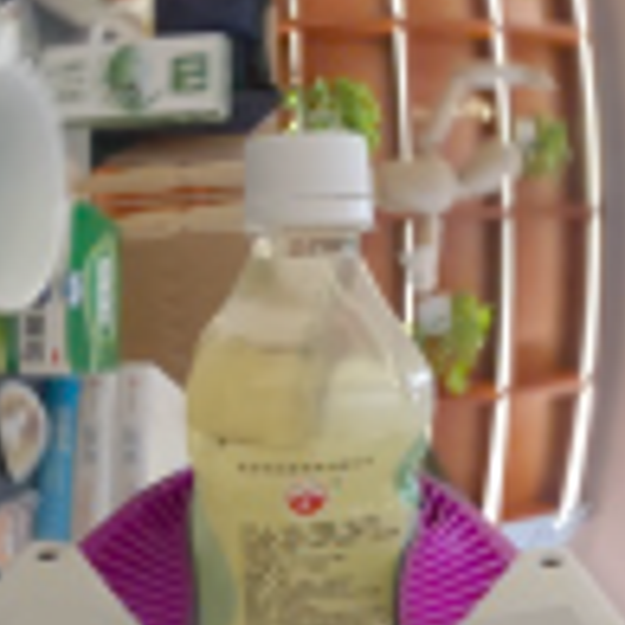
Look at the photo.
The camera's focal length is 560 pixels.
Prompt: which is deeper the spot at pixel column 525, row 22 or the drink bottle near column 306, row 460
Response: The spot at pixel column 525, row 22

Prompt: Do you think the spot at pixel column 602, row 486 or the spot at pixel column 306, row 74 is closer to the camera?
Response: The spot at pixel column 306, row 74

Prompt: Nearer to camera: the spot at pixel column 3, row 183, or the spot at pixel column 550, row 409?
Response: The spot at pixel column 3, row 183

